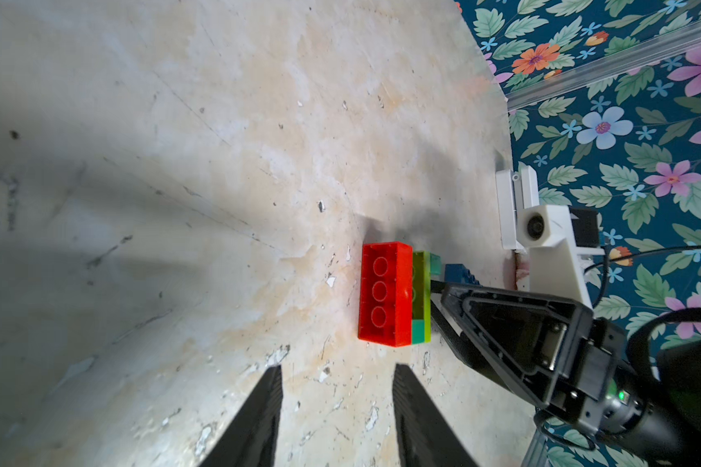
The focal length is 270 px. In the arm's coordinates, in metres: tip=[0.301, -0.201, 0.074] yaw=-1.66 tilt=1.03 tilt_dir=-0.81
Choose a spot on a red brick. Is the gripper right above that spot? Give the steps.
Red brick: pixel (382, 294)
Where the gripper would land: (250, 353)
Gap right in the image ≈ 0.082 m
Gap up in the image ≈ 0.025 m
Image right, in the arm's axes = (cos(yaw), sin(yaw)) = (cos(-1.66), sin(-1.66)) = (-0.089, -0.996)
Image up, in the arm's axes = (-sin(yaw), cos(yaw)) = (0.996, -0.089)
Move = gap right * image right + gap up * image up = 0.082 * (-0.089, -0.996) + 0.025 * (0.996, -0.089) = (0.018, -0.084) m
Goal = tip + move = (0.301, -0.201) + (0.018, -0.084) = (0.319, -0.285) m
Length of the move = sqrt(0.018^2 + (-0.084)^2) = 0.086 m
Lined up (within 0.02 m)? 0.086 >= 0.02, so no
